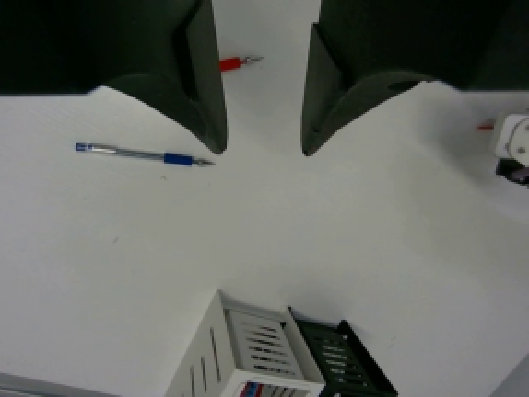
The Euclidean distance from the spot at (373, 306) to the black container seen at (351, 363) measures 12 cm.
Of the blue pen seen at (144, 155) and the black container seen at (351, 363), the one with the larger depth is the black container.
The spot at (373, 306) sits 50 cm from the camera.
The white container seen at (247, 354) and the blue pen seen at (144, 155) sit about 23 cm from each other.
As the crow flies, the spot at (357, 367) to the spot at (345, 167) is 25 cm.
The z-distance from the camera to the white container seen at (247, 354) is 34 cm.
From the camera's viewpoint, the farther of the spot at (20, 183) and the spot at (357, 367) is the spot at (357, 367).
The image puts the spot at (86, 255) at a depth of 36 cm.
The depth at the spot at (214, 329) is 38 cm.
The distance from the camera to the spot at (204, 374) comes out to 37 cm.
